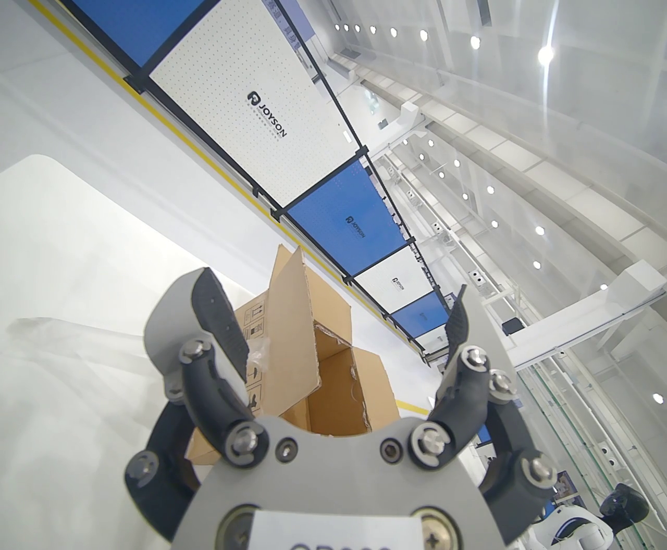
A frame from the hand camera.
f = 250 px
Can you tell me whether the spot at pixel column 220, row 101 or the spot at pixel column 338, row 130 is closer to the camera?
The spot at pixel column 220, row 101

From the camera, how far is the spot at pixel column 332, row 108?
7.3 feet

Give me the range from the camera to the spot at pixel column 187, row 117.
6.5 feet

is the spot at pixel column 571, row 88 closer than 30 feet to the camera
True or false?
True

